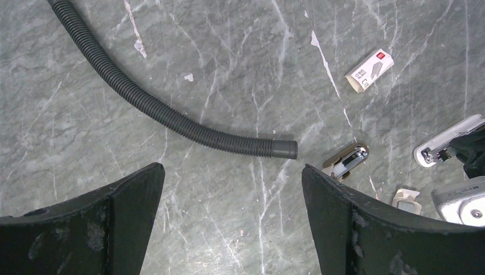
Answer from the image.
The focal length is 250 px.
Quick one: depth of the small white staple box?
Answer:
~0.317 m
How wide is the small white staple box where the fingers would close on it?
Answer:
~0.029 m
What distance separates the black corrugated hose at <258, 147> from the small white staple box at <378, 62>?
Answer:
~0.190 m
